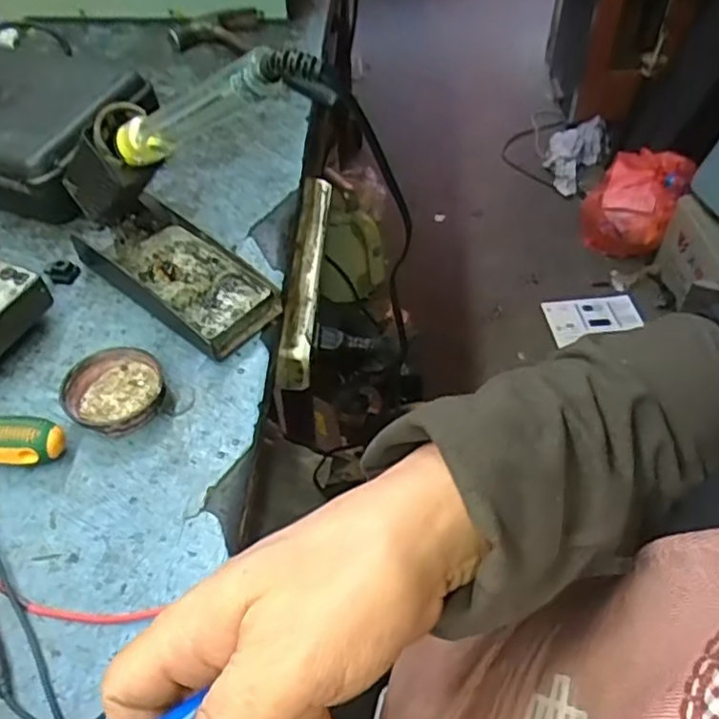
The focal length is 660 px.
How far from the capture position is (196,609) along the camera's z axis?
0.226 meters

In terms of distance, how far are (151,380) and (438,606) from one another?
10.20 inches

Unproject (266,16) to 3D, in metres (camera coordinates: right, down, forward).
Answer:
(-0.116, -0.429, 0.823)

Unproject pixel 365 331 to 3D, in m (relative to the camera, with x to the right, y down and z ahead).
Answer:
(0.015, -0.069, 1.615)

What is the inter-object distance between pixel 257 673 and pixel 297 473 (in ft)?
2.627

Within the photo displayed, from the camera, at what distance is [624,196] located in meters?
1.721

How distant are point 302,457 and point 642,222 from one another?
117.2 centimetres

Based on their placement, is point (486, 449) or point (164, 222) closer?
point (486, 449)

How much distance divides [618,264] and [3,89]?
1487 millimetres

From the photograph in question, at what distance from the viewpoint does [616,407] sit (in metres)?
0.298

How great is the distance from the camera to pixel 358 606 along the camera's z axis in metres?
0.211

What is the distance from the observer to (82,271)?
51.5 centimetres

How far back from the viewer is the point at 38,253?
20.96 inches

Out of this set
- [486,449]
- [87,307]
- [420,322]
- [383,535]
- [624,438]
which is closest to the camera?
[383,535]

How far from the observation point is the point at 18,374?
45.4 cm

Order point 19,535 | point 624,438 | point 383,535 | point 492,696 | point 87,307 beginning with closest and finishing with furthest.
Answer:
point 383,535 → point 624,438 → point 492,696 → point 19,535 → point 87,307

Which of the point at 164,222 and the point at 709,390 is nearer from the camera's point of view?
the point at 709,390

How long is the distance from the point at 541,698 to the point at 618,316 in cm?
145.4

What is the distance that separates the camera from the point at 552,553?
0.268 meters

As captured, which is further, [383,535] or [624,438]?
[624,438]

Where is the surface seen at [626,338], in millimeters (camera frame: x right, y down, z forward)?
(145, -12, 357)

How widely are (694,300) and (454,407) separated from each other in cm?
123.3

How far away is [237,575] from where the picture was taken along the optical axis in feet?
0.737
